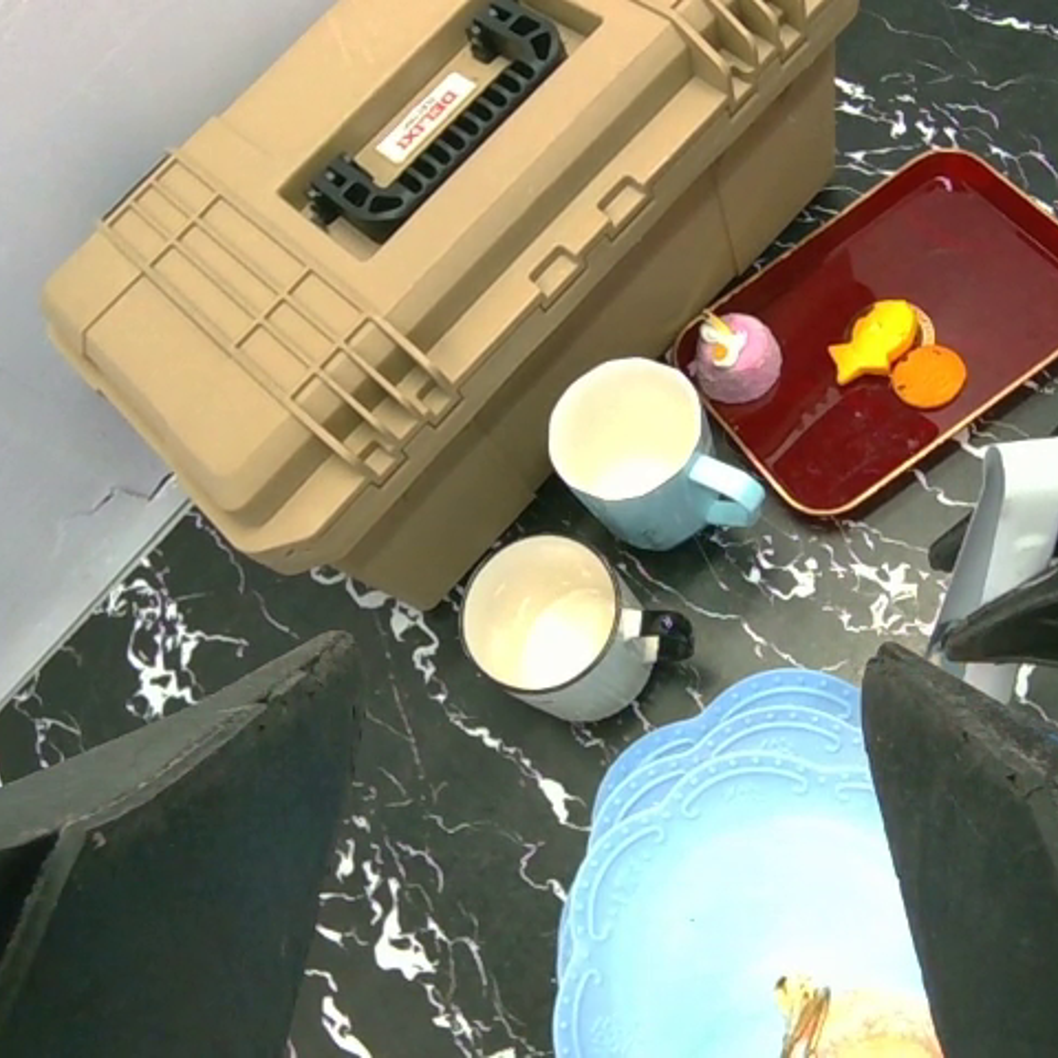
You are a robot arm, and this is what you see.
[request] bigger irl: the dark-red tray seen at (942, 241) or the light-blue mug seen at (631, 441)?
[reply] The dark-red tray
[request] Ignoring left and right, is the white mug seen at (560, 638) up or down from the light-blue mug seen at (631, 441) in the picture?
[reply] Down
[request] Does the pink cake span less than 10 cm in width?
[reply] Yes
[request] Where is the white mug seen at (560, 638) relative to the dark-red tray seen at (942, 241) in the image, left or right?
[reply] Left
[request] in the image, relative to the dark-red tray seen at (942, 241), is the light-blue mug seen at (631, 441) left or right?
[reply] Left
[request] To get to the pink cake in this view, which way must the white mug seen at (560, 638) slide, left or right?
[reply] Right
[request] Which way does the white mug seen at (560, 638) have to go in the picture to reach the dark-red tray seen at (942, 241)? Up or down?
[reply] Up
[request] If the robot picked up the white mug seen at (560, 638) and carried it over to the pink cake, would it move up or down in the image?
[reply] Up
